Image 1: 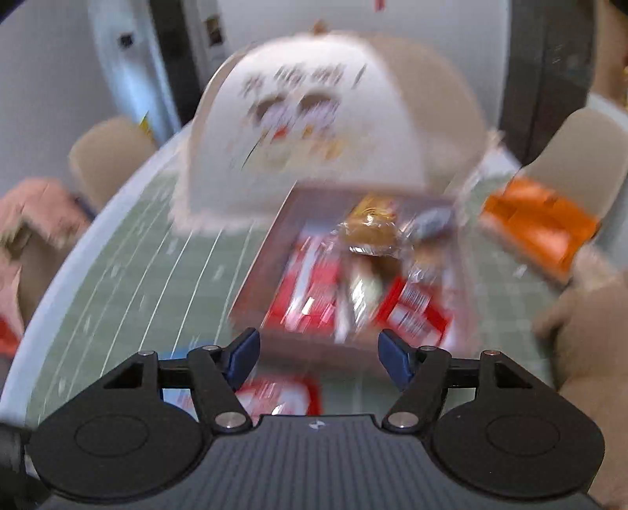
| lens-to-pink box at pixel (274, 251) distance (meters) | 0.30 |
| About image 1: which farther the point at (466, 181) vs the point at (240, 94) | point at (466, 181) |
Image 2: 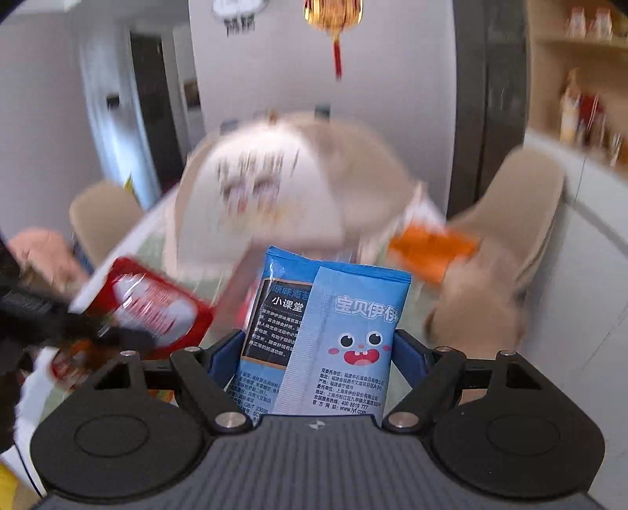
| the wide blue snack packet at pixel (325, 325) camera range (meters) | 0.11 |
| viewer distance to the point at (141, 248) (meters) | 0.68 |
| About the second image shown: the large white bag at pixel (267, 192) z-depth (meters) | 0.55 |
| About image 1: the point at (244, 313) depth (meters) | 0.24 |
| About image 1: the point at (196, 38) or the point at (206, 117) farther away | point at (196, 38) |
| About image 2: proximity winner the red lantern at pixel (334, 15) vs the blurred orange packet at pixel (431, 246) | blurred orange packet |
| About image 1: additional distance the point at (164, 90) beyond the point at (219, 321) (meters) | 2.01 |
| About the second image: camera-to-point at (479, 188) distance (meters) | 1.55 |
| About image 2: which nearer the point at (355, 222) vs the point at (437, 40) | point at (355, 222) |
